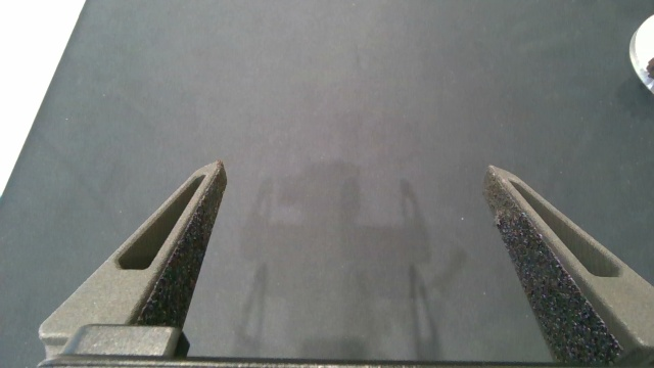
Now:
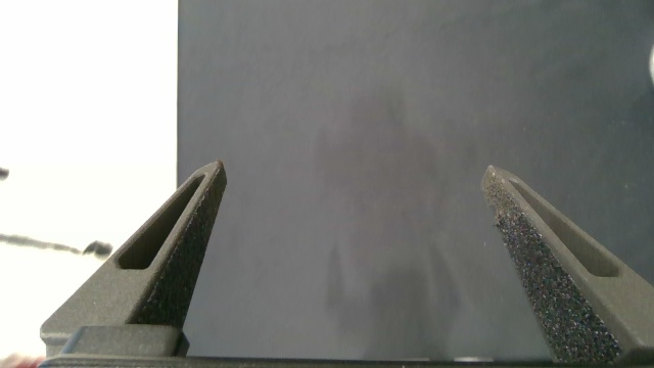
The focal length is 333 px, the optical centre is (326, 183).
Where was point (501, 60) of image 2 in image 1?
[481, 29]
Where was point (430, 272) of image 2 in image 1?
[389, 249]
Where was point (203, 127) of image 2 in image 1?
[110, 42]
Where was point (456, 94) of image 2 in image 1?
[432, 52]
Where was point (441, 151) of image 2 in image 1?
[413, 106]
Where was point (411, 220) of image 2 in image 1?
[368, 180]
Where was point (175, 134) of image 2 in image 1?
[65, 45]
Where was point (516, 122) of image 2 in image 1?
[499, 88]
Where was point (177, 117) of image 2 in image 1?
[76, 26]
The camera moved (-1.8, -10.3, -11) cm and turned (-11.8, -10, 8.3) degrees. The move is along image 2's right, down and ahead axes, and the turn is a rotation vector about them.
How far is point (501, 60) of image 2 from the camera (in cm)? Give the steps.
Same point in image 1: (481, 29)
Lens distortion: small
With the camera's turn undone = (481, 29) rotated by (11.8, 10, -8.3) degrees = (552, -121)
Disparity in y = -121 - 60 = -181 px
Pixels from centre = -121 - 183 = -304 px
Depth = (focal length × move down - pixels from centre × move ahead) / disparity = (333 × (-10.3) - (-304) × (-11)) / (-181) = (-3429.9 - 3344) / (-181) = -6773.9 / (-181) = 37.4 cm
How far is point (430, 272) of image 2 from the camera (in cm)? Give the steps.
Same point in image 1: (389, 249)
Lens distortion: small
With the camera's turn undone = (389, 249) rotated by (11.8, 10, -8.3) degrees = (455, 167)
Disparity in y = 167 - 272 = -105 px
Pixels from centre = 167 - 183 = -16 px
Depth = (focal length × move down - pixels from centre × move ahead) / disparity = (333 × (-10.3) - (-16) × (-11)) / (-105) = (-3429.9 - 176) / (-105) = -3605.9 / (-105) = 34.3 cm
